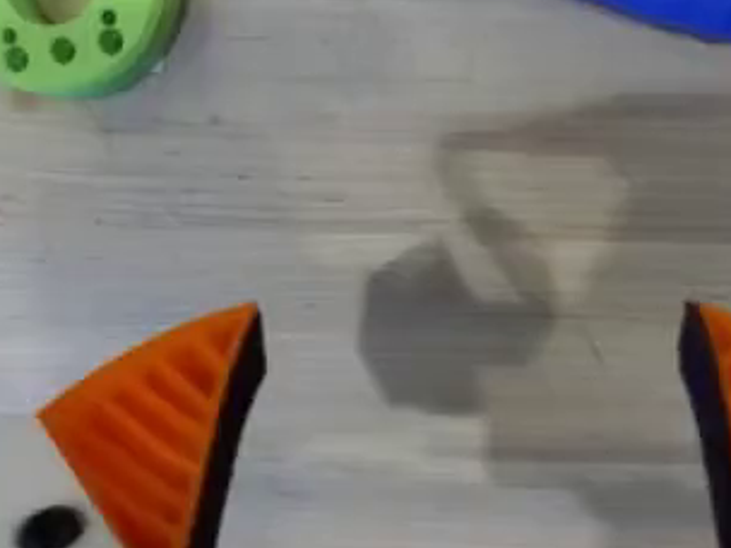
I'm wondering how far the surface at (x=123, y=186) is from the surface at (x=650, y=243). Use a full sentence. Between the surface at (x=650, y=243) and the surface at (x=123, y=186), the distance is 21.1 centimeters.
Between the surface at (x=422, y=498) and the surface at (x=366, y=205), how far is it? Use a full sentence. Taking depth into account, the surface at (x=366, y=205) and the surface at (x=422, y=498) are 12.1 centimeters apart.
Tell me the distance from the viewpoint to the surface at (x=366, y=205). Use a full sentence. The estimated depth of the surface at (x=366, y=205) from the camera is 35.1 centimeters.
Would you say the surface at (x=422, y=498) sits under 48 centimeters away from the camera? Yes.
